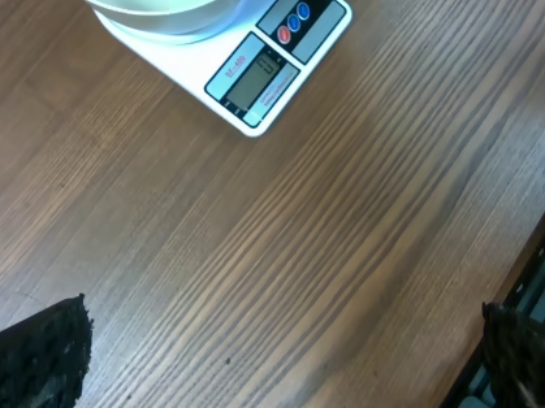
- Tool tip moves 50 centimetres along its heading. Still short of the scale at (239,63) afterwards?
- Nope
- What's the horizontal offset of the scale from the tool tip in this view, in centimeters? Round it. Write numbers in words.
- Left: five centimetres
